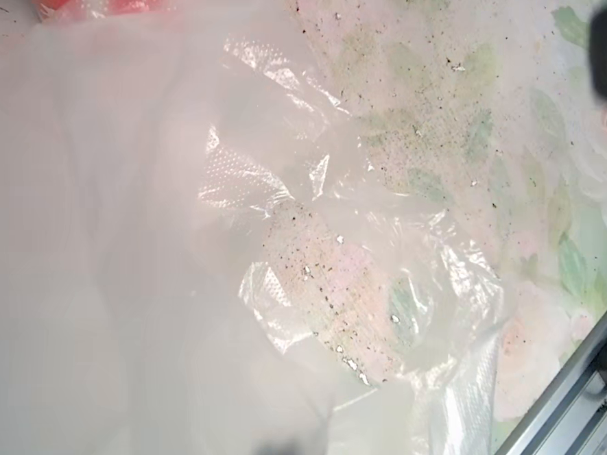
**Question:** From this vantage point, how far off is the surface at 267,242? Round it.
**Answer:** 11 inches

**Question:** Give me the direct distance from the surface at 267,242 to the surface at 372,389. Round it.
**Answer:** 4 inches

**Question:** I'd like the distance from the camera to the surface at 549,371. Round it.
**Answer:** 14 inches

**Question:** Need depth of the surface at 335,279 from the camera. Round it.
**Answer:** 12 inches

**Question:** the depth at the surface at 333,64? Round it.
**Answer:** 12 inches

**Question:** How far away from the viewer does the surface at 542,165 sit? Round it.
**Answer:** 14 inches

